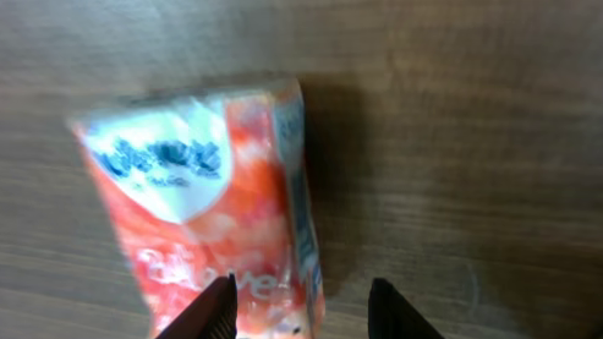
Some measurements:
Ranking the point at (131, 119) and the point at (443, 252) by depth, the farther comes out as the point at (443, 252).
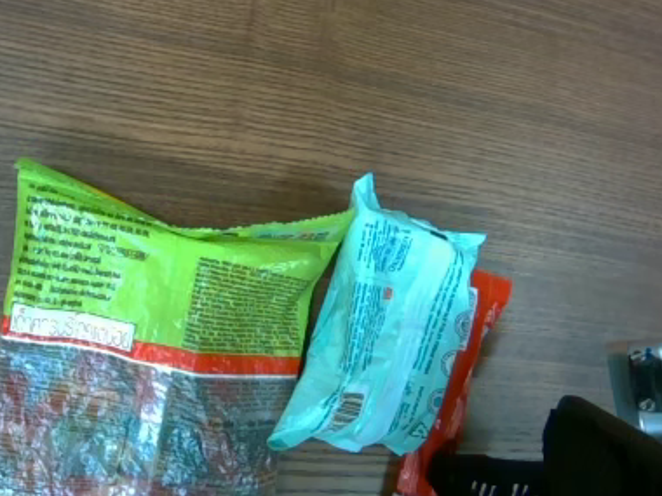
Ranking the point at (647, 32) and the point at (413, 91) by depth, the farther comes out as the point at (647, 32).
